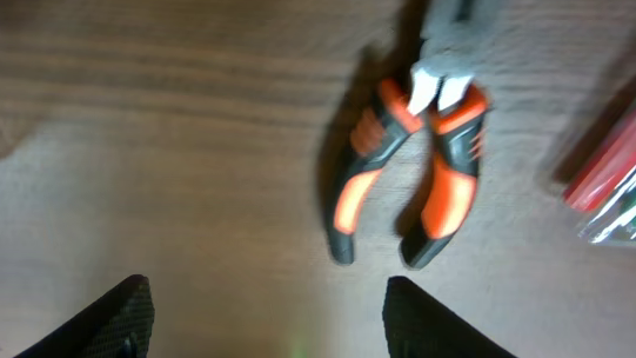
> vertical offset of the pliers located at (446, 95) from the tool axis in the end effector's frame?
The gripper should go 3.9 cm up.
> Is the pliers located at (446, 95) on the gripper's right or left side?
Right.
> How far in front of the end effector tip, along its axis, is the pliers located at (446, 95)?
Around 4.3 cm to go.
